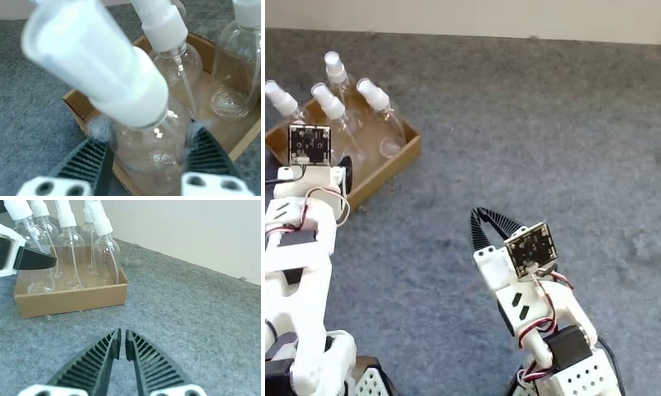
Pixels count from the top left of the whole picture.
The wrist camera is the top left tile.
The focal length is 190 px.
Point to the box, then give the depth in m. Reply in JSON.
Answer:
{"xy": [80, 107], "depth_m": 0.225}

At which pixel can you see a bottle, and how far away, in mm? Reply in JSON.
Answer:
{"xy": [148, 167], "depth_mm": 105}

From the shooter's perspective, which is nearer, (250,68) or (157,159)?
(157,159)

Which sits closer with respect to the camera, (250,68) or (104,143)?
(104,143)

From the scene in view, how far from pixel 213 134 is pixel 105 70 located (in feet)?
0.527

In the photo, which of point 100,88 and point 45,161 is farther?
point 45,161

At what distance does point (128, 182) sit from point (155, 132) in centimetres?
7.5

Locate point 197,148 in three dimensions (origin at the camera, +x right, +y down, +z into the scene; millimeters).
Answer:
(34, 25, 98)

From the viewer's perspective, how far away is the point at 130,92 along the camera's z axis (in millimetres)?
70

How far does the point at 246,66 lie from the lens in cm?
14.0

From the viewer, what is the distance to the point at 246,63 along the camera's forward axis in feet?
0.452

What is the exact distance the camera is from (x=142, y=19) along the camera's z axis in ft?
0.371

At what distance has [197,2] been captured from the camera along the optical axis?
0.311m

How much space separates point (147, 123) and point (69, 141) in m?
0.167

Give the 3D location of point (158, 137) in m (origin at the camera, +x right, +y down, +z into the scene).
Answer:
(0.014, 0.020, 0.097)

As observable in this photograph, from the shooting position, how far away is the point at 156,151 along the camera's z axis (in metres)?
0.101

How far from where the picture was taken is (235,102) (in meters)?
0.183

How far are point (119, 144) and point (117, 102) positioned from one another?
0.134 feet

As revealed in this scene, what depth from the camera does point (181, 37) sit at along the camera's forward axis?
114 millimetres
